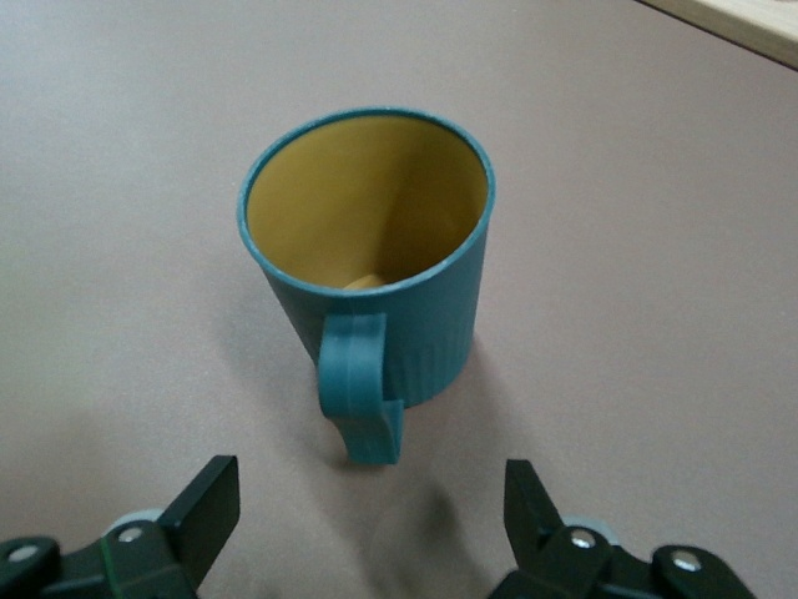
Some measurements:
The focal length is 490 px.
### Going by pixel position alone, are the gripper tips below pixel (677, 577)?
no

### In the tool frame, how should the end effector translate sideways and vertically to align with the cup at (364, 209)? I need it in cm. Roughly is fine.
left 1 centimeter; up 10 centimeters

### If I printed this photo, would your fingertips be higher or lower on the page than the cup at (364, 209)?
lower

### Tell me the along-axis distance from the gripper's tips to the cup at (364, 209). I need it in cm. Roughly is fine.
5 centimeters

